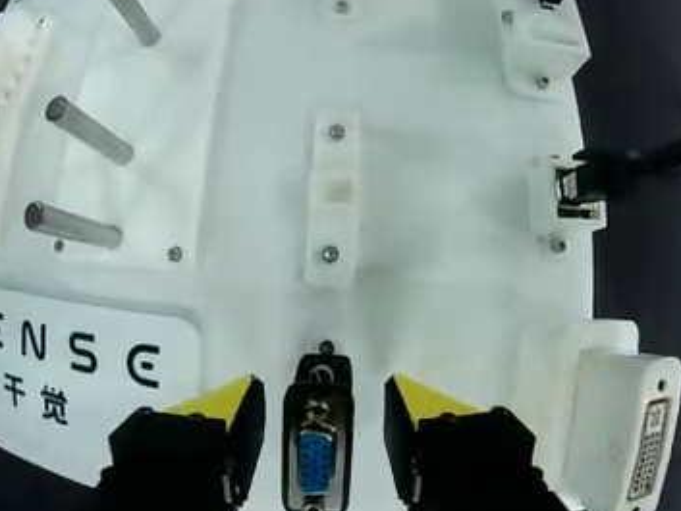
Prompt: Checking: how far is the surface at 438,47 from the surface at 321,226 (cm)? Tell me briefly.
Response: The surface at 321,226 lies at a distance from the surface at 438,47 of about 8.2 cm.

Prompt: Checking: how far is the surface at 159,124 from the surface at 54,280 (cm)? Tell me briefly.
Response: The surface at 54,280 lies at a distance from the surface at 159,124 of about 7.4 cm.

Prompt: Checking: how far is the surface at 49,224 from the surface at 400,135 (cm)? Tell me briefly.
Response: The surface at 400,135 lies at a distance from the surface at 49,224 of about 11.3 cm.

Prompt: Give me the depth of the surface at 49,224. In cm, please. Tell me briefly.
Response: The range from the camera to the surface at 49,224 is 8.8 cm.

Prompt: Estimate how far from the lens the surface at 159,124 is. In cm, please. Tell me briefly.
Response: The distance between the lens and the surface at 159,124 is 13.1 cm.

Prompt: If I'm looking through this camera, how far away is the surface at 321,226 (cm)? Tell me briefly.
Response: The distance from the camera to the surface at 321,226 is 13.0 cm.

